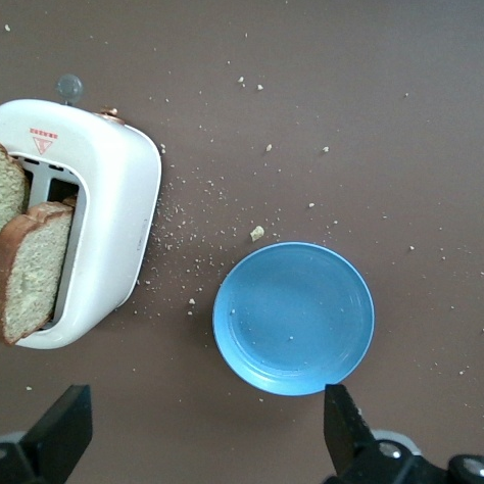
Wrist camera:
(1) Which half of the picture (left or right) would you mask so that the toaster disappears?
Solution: left
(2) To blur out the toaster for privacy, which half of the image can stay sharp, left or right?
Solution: right
